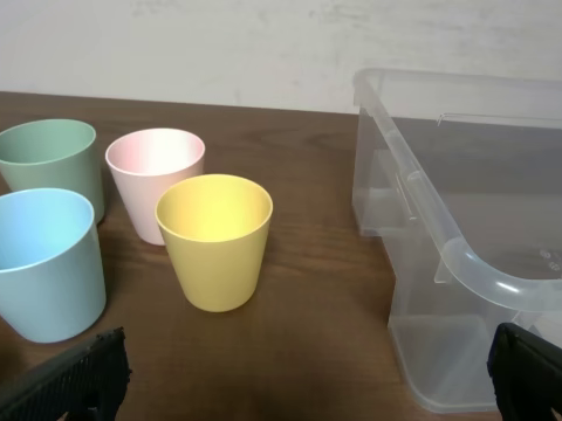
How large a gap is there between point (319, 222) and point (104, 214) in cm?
21.2

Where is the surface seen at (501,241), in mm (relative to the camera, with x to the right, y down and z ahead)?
(219, 31, 364)

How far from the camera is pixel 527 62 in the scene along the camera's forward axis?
1.742ft

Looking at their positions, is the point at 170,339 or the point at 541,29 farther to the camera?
the point at 541,29

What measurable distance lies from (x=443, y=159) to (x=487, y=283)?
28.1cm

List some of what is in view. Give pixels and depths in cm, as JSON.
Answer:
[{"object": "cups", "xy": [218, 257], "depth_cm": 24.7}]

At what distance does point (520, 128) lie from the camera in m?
0.379

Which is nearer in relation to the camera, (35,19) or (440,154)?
(440,154)

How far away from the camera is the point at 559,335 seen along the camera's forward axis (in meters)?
0.170

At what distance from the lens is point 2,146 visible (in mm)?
330

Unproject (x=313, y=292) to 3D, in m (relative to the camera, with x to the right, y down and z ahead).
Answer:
(0.027, 0.068, 0.311)

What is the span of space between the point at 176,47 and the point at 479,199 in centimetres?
45.6

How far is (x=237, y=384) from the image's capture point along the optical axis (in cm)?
24.8

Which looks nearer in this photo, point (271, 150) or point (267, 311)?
point (267, 311)

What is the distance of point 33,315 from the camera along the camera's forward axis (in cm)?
24.3

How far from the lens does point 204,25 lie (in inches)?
20.93

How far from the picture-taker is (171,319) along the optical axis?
11.24 inches

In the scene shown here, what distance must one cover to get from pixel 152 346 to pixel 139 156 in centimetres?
16.6
